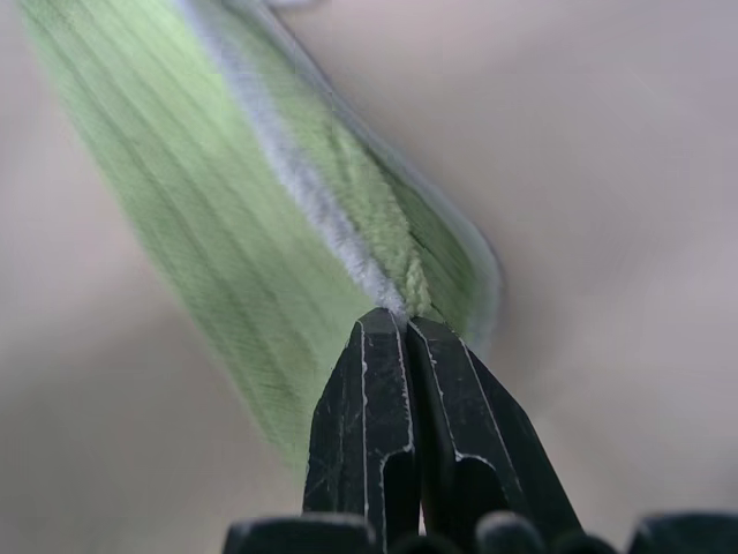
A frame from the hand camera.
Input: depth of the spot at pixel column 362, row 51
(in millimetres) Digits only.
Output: 195
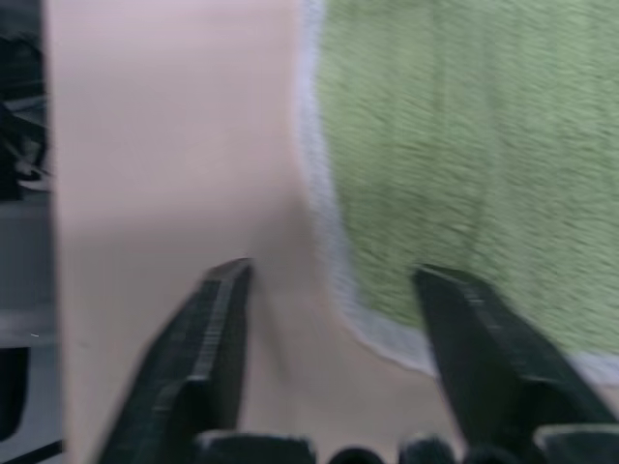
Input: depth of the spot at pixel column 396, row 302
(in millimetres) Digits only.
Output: 102
